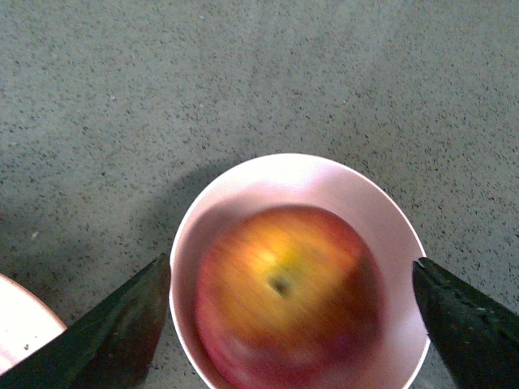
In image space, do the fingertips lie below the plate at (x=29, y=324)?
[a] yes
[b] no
[b]

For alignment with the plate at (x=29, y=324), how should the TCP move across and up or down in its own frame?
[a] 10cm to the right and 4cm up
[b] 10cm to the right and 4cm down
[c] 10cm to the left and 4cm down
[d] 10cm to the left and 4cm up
[c]

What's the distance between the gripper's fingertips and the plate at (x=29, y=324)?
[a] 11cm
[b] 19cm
[a]

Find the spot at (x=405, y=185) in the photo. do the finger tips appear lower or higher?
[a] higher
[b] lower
[b]

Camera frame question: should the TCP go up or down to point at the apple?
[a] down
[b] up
[a]

